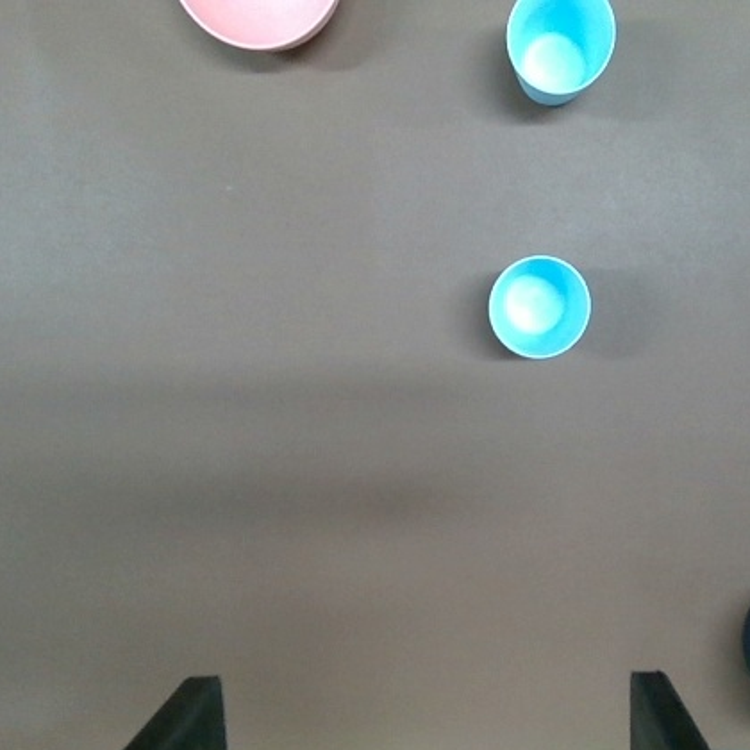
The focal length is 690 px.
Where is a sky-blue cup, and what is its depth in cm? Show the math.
Location: (561, 40)
Edges: (509, 53), (611, 53)
Size in pixels = 611 - 509 = 102 px
Actual size: about 7.5 cm
Depth = focal length * actual size / size in pixels = 690 * 7.5 / 102 = 50.7 cm
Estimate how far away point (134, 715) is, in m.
0.711
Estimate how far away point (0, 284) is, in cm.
61.6
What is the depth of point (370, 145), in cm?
57.8
